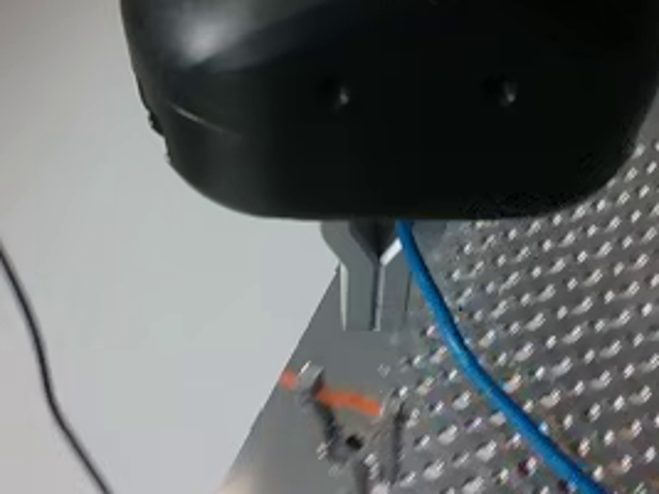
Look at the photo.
(1) Relative to the spot at pixel <524, 458>, how far back does the spot at pixel <282, 292> sit?
Solution: Around 7.0 centimetres, I think.
(2) depth from camera for the spot at pixel <645, 314>
Solution: 40.5 centimetres or so.
(3) Report the point-to-point distance between the spot at pixel <208, 408> and the spot at pixel <282, 292>.
Solution: 8.0 centimetres
(4) Where along the depth axis is the spot at pixel <208, 408>, counting from the camera?
Solution: Roughly 39.6 centimetres from the viewpoint.
(5) what is distance of the spot at pixel <398, 371> to the camera
Solution: It's roughly 39.5 centimetres from the lens.
(6) How far does the camera sit from the spot at pixel <139, 361>?
Solution: I'd say 41.5 centimetres.
